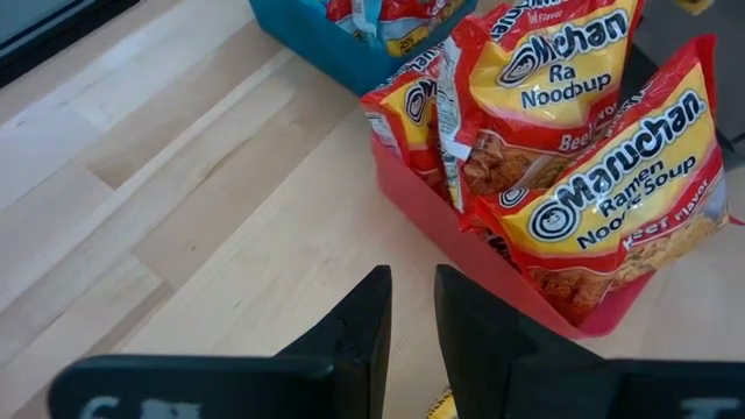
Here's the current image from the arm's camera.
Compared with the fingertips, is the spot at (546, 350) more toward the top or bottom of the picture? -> Bottom.
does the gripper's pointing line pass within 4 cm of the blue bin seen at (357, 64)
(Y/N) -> N.
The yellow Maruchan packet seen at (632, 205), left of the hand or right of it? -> Right.
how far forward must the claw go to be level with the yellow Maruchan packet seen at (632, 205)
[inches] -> 3 in.
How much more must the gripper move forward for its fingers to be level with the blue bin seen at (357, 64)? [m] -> 0.22 m.
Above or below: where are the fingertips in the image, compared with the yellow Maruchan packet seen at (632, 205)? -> Below.
